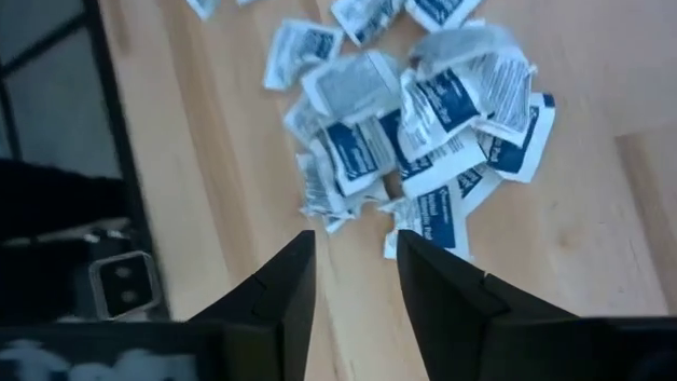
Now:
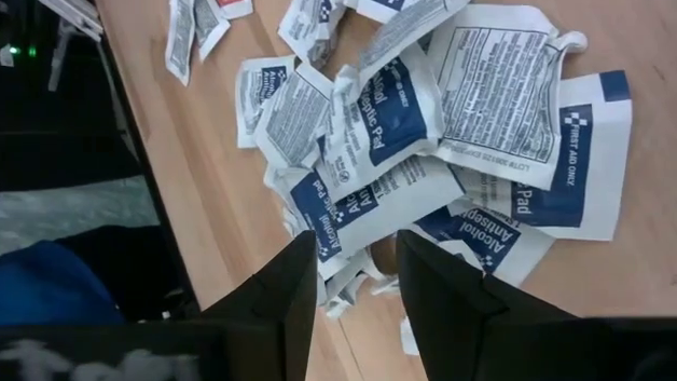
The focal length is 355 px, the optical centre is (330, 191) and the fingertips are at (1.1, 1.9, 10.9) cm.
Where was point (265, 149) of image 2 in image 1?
[313, 98]
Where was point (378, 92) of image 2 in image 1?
[439, 86]
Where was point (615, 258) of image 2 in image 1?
[528, 193]
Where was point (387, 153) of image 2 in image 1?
[454, 125]
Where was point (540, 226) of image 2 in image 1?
[498, 170]
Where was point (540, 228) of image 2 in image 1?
[498, 171]
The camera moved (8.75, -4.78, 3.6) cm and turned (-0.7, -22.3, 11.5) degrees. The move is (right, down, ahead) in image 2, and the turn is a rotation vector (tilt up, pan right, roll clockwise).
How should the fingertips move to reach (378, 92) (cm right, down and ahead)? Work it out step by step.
In image 1: (439, 86)
Lens distortion: small
Without the rotation = (439, 86) rotated by (0.7, 22.3, -11.5) degrees = (589, 18)
Shift in x = 589 - 378 = 211 px
Pixels from centre = 589 - 330 = 259 px
Depth = (focal length * move right - pixels from centre * move ahead) / shift = (355 * 8.75 - 259 * 3.6) / 211 = (3106.25 - 932.4) / 211 = 2173.85 / 211 = 10.3 cm
Right of the camera = (x - centre x) * depth / focal length = (378 - 330) * 10.3 / 355 = 1.4 cm
Down from the camera = (y - centre y) * depth / focal length = (92 - 191) * 10.3 / 355 = -2.9 cm
Offset = (right, down, depth) - fingertips = (1.4, -2.9, 10.3) - (1.1, 1.9, 10.9) = (0.3, -4.8, -0.6) cm
Between the fingers? no
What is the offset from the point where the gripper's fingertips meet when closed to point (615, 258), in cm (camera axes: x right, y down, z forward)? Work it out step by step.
In image 1: (528, 193)
Lens distortion: small
Without the rotation = (528, 193) rotated by (0.7, 22.3, -11.5) degrees = (768, 116)
Shift in x = 768 - 615 = 153 px
Pixels from centre = 768 - 330 = 438 px
Depth = (focal length * move right - pixels from centre * move ahead) / shift = (355 * 8.75 - 438 * 3.6) / 153 = (3106.25 - 1576.8) / 153 = 1529.45 / 153 = 10.0 cm
Right of the camera ~ 8.2 cm
Down from the camera ~ 1.9 cm
Offset = (right, down, depth) - fingertips = (8.2, 1.9, 10.0) - (1.1, 1.9, 10.9) = (7.1, 0.0, -0.9) cm
Between the fingers? no
